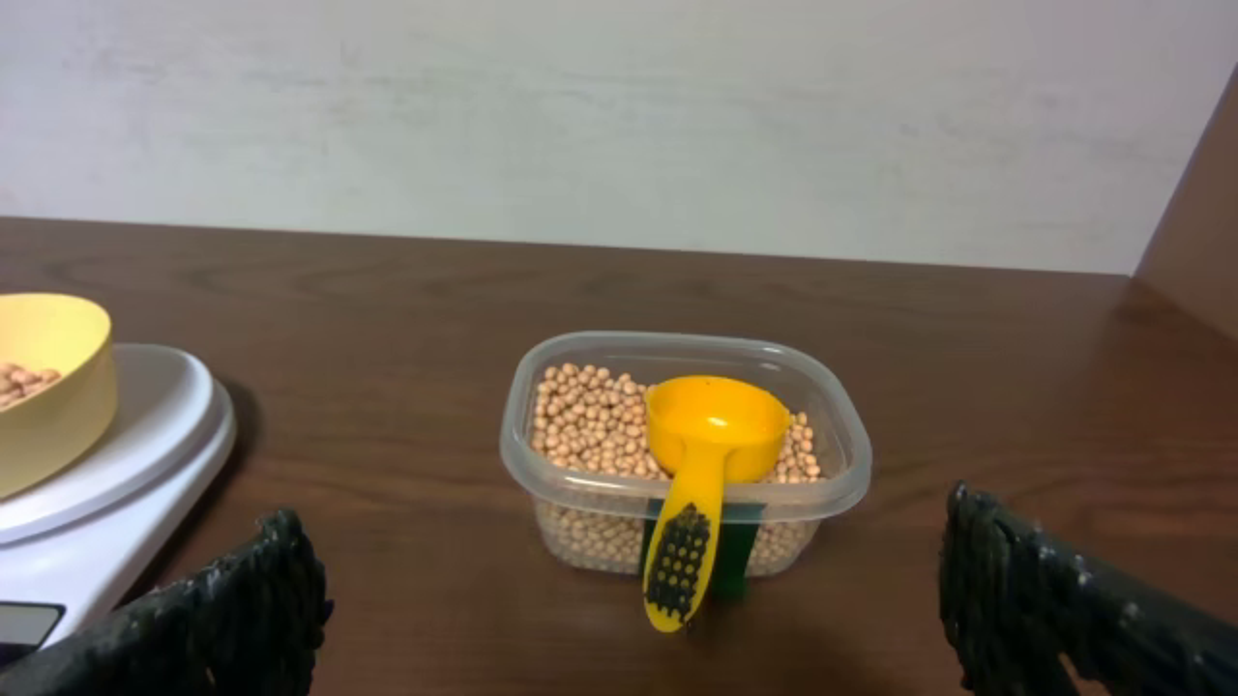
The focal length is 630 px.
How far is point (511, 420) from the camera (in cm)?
27.1
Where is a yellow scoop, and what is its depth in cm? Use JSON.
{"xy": [720, 422], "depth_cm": 30.2}
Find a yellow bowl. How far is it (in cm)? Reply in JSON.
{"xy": [53, 325], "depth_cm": 30.7}
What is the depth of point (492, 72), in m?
0.528
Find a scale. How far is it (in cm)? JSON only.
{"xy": [88, 524], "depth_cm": 26.8}
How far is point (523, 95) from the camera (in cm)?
53.8
